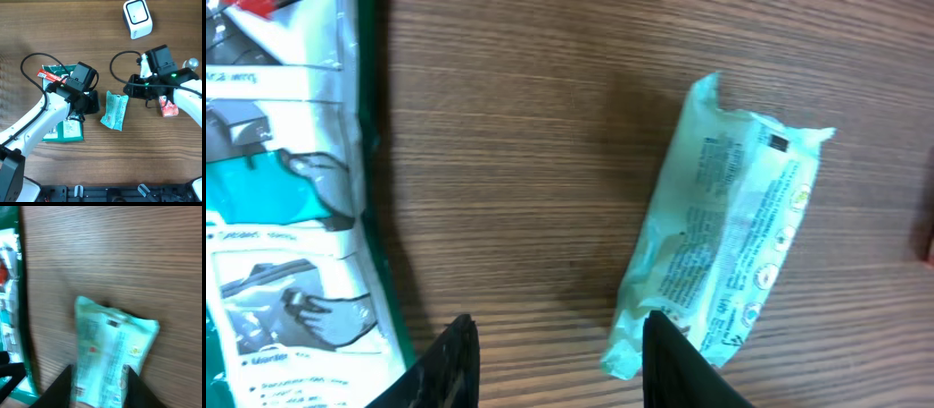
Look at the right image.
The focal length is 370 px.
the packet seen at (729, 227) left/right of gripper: Right.
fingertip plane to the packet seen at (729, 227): 6 centimetres.
